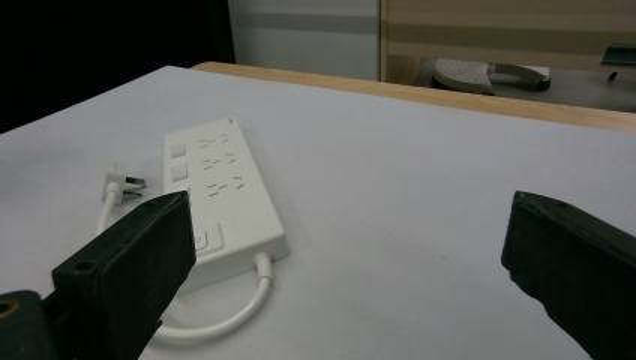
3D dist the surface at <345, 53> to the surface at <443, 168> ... 136.2 cm.
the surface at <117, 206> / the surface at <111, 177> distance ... 3.4 cm.
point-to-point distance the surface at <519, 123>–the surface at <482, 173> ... 11.2 cm.
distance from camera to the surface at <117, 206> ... 31.6 cm.
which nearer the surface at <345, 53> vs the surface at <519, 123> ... The surface at <519, 123>.
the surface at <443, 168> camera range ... 31.2 cm.
